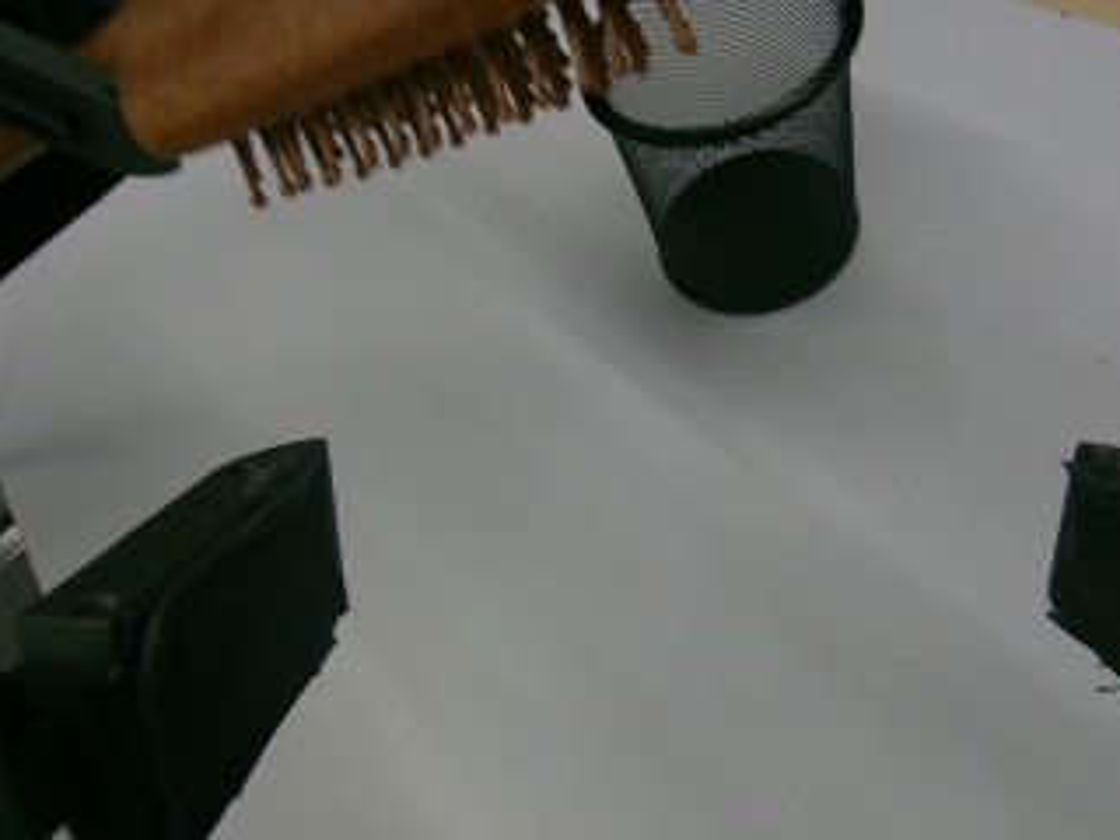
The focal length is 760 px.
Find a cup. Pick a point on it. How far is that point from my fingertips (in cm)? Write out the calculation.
Where the fingertips would meet: at (685, 463), depth ~ 11.2 cm
Cup: at (747, 253), depth ~ 27.0 cm
Forward = object depth - fingertip depth = 27.0 - 11.2 = 15.8 cm
Right of the fingertips ~ 3.5 cm
Down from the fingertips ~ -6.5 cm
Distance = sqrt(forward**2 + right**2 + down**2) = sqrt(15.8**2 + 3.5**2 + (-6.5)**2) = 17.4 cm
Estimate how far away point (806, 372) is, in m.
0.284
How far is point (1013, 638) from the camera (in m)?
0.225
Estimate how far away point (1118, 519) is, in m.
0.078
